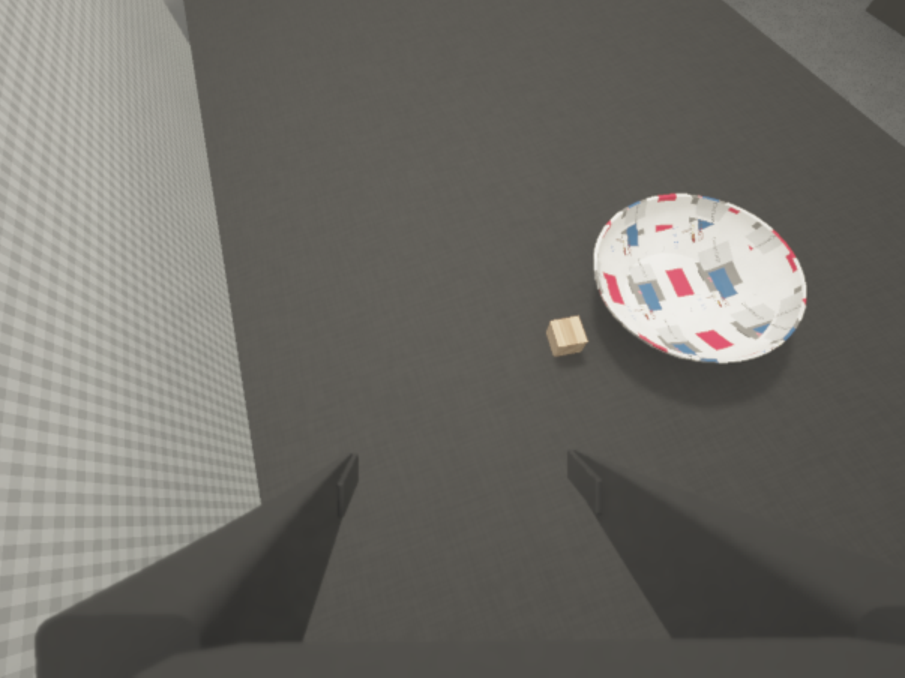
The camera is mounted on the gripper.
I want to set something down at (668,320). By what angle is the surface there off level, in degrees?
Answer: 0°
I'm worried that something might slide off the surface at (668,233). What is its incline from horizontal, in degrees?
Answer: 39°
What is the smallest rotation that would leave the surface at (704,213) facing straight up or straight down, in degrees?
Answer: 56°
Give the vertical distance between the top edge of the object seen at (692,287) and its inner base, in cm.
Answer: 4 cm
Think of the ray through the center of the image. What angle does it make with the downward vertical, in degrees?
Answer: 22°
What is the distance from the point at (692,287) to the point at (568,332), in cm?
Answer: 12 cm
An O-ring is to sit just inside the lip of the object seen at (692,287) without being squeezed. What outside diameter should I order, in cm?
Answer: 14 cm
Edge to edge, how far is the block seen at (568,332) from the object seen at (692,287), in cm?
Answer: 2 cm
